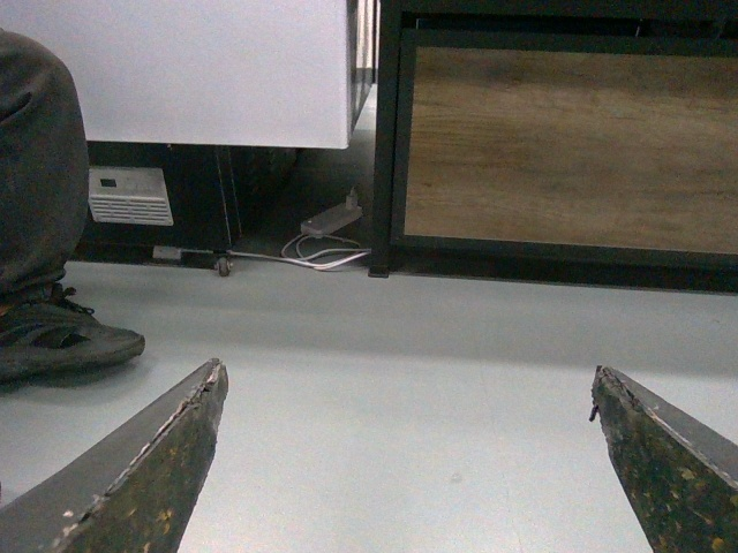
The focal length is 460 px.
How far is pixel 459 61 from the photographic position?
907 millimetres

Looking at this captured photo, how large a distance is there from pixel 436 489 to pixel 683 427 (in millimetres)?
653

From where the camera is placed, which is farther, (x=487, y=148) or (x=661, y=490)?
(x=487, y=148)

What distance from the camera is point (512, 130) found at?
0.971m

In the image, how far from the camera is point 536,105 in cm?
94.2

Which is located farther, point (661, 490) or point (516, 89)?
point (516, 89)

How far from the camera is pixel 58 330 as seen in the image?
81.1 cm

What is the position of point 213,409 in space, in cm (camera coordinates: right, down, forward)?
(-3.0, 2.5, 9.0)

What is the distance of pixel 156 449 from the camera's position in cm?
7.2

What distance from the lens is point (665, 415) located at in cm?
7.9

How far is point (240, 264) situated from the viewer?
117.9cm

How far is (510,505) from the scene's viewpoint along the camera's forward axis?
0.645 meters

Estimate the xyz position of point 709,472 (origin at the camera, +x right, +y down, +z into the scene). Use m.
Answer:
(0.052, 0.029, 0.069)

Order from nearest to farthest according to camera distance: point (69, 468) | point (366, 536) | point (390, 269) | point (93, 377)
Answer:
point (69, 468) → point (366, 536) → point (93, 377) → point (390, 269)

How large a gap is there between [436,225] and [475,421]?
493 millimetres

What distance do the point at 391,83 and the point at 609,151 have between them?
19.30 inches

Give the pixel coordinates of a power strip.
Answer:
[332,219]

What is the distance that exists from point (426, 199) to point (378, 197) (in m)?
0.109
